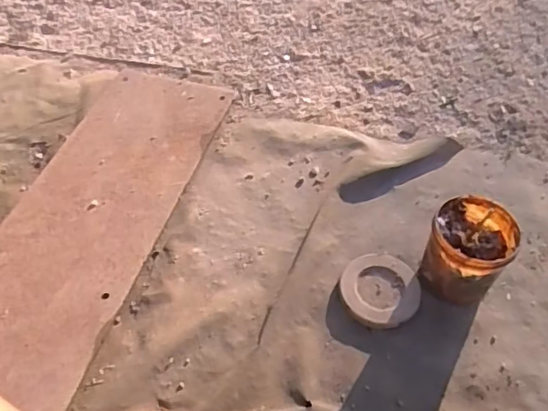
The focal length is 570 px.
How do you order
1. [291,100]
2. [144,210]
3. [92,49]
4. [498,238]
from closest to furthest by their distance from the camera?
1. [498,238]
2. [144,210]
3. [291,100]
4. [92,49]

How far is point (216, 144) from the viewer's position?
1.097 m

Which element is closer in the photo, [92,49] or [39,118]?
[39,118]

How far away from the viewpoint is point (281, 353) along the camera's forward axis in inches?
32.48

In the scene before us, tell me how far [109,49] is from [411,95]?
0.691 meters

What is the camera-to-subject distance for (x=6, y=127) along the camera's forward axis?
3.706 ft

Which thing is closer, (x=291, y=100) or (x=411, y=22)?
(x=291, y=100)

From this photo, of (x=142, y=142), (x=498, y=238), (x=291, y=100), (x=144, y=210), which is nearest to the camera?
(x=498, y=238)

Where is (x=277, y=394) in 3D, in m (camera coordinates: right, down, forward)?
(0.004, 0.259, 0.788)

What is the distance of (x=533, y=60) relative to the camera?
4.262ft

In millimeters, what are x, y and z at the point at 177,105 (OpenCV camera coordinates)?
(-193, -201, 1150)

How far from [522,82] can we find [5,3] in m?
1.265

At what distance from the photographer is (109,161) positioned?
41.26 inches

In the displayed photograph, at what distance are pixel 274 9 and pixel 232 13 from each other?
0.105m

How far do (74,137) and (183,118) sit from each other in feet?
0.682

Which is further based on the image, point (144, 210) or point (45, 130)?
point (45, 130)

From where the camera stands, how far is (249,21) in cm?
138.5

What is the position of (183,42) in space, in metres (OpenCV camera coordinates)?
(-0.214, -0.386, 1.351)

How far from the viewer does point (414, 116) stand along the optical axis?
1180 millimetres

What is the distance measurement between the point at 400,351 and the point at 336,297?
121mm

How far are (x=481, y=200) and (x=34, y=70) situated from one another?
3.150 ft

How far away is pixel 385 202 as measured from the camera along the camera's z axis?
1.011 m

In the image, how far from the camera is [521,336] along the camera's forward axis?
0.854 meters
